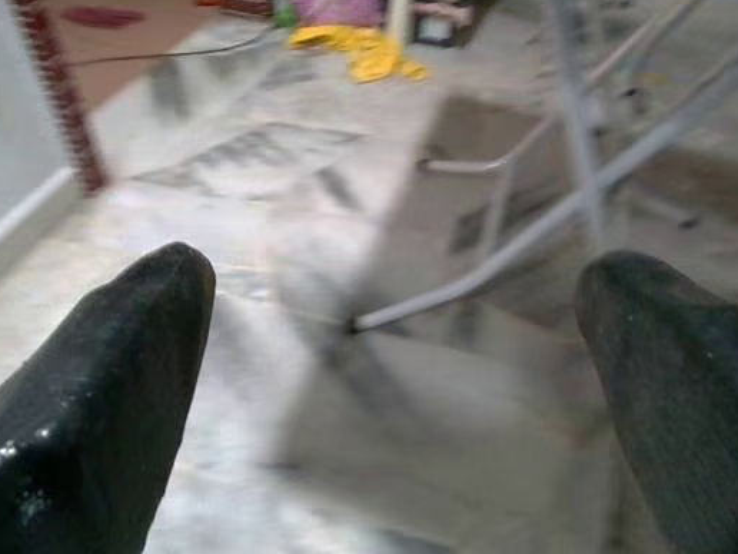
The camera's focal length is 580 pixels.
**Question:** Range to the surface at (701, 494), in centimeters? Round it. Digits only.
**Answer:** 7

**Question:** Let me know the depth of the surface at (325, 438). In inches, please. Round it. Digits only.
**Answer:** 35

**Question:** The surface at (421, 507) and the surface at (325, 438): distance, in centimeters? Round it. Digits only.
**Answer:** 17

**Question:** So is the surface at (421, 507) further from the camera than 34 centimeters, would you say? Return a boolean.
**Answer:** True

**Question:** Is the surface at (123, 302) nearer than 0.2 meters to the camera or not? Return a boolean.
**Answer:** True

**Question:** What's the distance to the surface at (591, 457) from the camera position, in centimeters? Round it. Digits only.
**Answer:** 91

